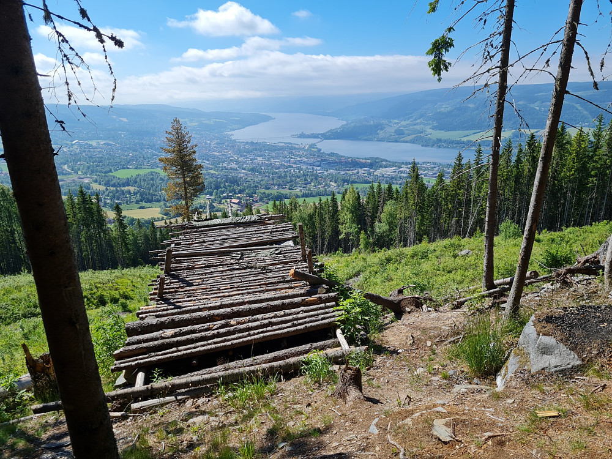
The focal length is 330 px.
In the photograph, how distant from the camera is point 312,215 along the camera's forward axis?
71.5 metres

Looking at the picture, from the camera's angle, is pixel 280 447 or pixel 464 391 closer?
pixel 280 447

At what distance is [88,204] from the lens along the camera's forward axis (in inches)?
2146

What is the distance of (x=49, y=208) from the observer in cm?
269

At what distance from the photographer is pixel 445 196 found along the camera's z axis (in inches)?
2295

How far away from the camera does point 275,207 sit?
2729 inches

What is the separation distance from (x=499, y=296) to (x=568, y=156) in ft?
163

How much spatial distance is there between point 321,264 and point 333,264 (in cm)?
1152

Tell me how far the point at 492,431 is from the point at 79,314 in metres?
4.42

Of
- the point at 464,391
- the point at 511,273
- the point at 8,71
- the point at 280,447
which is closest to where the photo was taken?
the point at 8,71

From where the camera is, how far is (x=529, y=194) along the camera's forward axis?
5153cm

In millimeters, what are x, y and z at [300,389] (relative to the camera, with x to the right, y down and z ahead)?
(-94, 2895, 5965)

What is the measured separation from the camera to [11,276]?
3528cm

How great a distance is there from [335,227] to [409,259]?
173 ft

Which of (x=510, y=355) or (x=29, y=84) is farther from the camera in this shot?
(x=510, y=355)

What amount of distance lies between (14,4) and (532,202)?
25.2 ft

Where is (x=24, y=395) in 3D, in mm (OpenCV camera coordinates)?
(-6010, 3551, 7047)

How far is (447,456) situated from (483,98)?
25.9 ft

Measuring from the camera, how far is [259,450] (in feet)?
13.7

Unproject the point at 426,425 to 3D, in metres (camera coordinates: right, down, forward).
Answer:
(1.44, 2.34, 3.94)

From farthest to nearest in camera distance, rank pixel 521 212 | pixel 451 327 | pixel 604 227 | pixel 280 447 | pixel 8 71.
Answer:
1. pixel 521 212
2. pixel 604 227
3. pixel 451 327
4. pixel 280 447
5. pixel 8 71

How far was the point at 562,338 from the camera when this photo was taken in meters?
4.89

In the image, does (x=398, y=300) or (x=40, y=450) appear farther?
(x=398, y=300)
